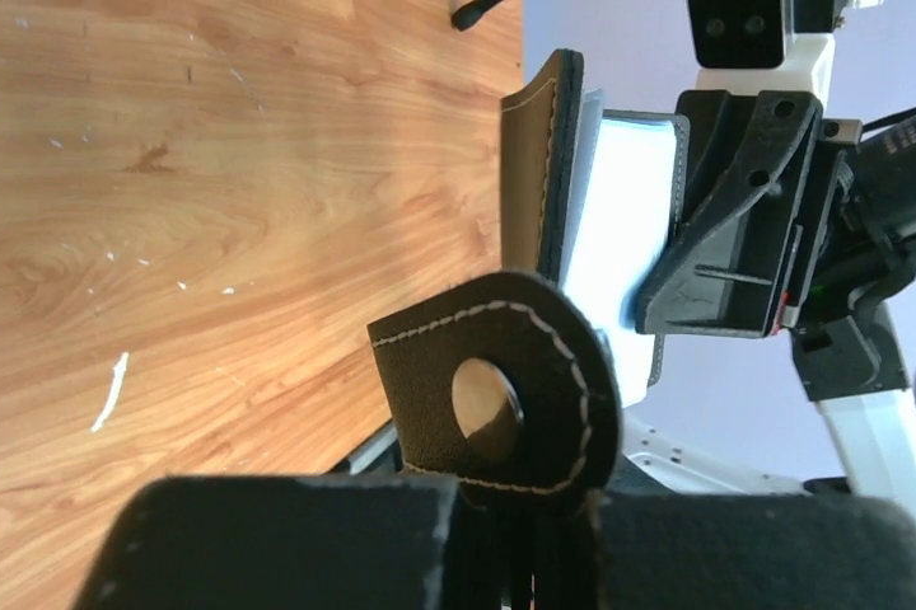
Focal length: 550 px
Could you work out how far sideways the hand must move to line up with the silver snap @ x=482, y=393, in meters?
0.006 metres to the left
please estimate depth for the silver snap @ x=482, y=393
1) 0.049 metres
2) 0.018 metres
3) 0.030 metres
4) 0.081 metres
4
